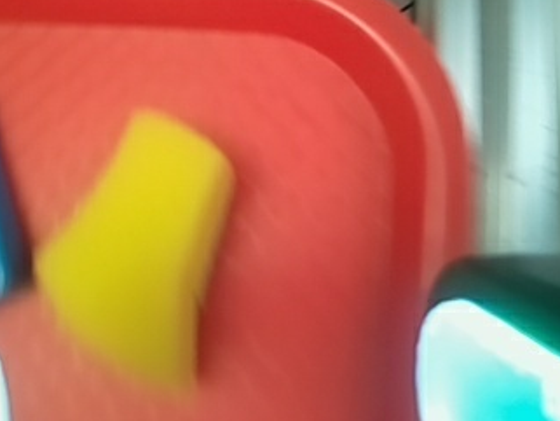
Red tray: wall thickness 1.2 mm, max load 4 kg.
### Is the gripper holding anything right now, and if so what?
No, it doesn't appear to be holding anything.

### Which one's nearer, the point at (x=421, y=9) or the point at (x=124, y=156)?
the point at (x=124, y=156)

### Distance from the spot at (x=138, y=250) to the point at (x=356, y=329) (millimeters)?
approx. 60 millimetres

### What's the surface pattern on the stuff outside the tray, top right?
Pale vertical stripes or ridges

### The point at (x=232, y=397) is less than 70 millimetres from camera, true? Answer yes or no.
no

### camera to the spot at (x=138, y=250) distance pls
Measure in millimeters.
approx. 137 millimetres

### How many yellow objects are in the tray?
There is one yellow object.

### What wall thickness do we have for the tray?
The tray's wall thickness is 1.2 mm.

